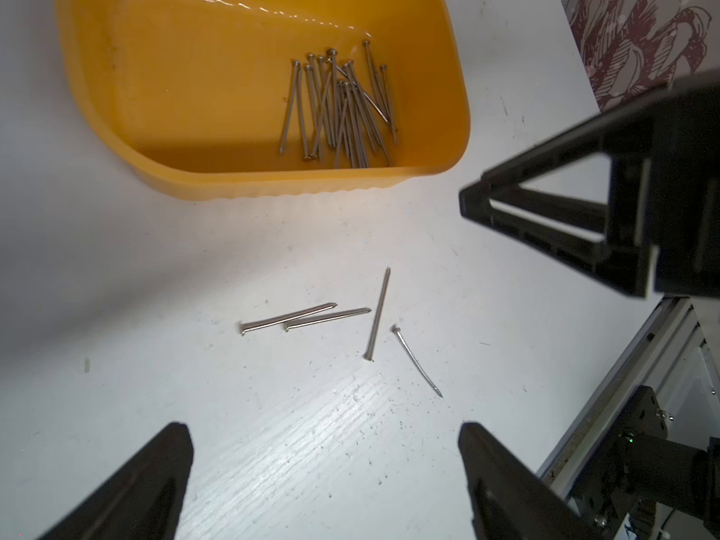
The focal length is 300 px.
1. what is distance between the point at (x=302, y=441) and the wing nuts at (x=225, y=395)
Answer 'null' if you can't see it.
null
2. Find the depth of the desktop at (x=41, y=290). Answer 'null' if you can't see it.
approximately 14.7 cm
